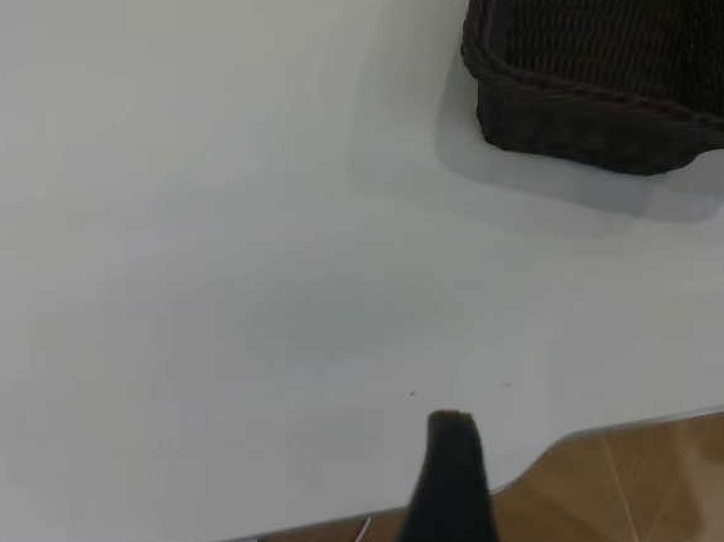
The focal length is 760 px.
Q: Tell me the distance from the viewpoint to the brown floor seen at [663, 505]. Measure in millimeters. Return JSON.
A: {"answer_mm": 1150}
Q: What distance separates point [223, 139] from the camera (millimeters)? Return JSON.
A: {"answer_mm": 549}
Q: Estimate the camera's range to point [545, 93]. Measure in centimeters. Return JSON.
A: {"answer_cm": 43.5}
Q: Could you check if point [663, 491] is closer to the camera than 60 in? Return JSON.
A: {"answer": true}
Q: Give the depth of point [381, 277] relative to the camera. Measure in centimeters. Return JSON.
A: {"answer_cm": 50.3}
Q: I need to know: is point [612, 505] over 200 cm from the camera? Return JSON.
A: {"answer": false}
